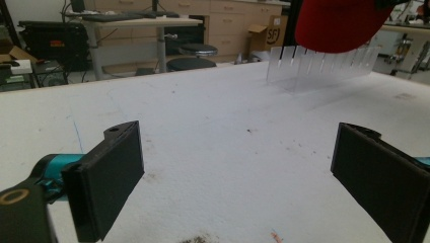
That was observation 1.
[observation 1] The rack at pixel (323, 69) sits 16.0 inches from the camera.
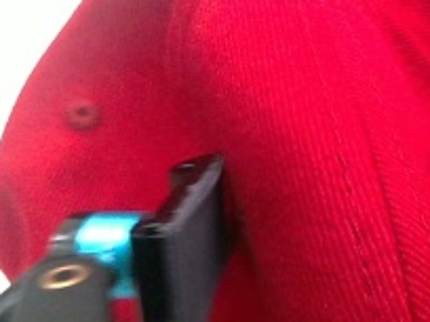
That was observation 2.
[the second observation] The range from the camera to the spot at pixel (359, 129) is 3.4 inches.
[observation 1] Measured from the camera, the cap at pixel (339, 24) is 14.7 inches away.
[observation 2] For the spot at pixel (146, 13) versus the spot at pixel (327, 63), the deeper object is the spot at pixel (146, 13).
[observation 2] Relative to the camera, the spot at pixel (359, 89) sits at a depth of 3.5 inches.
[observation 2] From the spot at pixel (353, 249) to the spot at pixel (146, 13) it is 3.1 inches.
